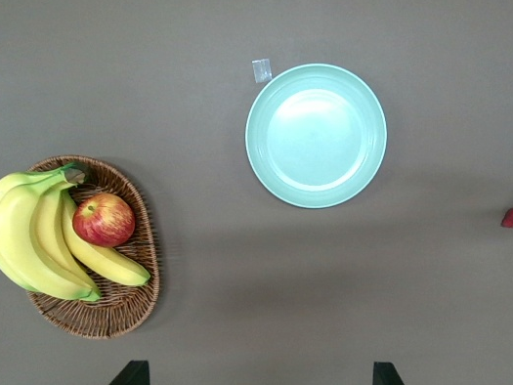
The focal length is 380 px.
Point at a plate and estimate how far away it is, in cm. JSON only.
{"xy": [317, 127], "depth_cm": 54.5}
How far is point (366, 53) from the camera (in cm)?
52.9
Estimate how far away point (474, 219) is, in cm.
58.0
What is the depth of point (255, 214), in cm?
57.3
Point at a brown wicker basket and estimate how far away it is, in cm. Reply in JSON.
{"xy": [123, 306], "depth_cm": 59.2}
